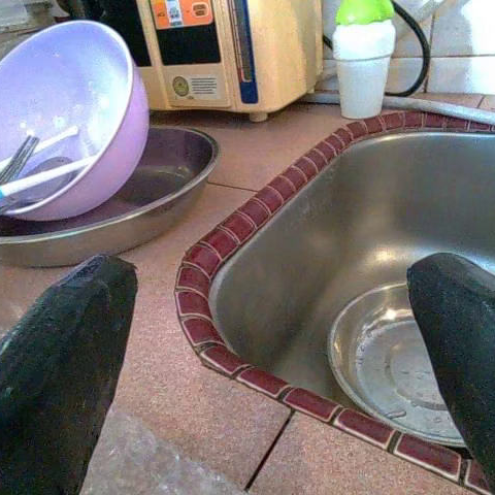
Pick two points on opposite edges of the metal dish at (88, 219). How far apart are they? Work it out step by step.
True size ≈ 14.6 cm
Opposite edges: (14, 264), (216, 144)
Size in pixels = √((216 - 14)² + (264 - 144)²) = 235 px
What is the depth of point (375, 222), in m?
0.397
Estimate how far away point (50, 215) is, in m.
0.255
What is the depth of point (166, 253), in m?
0.238
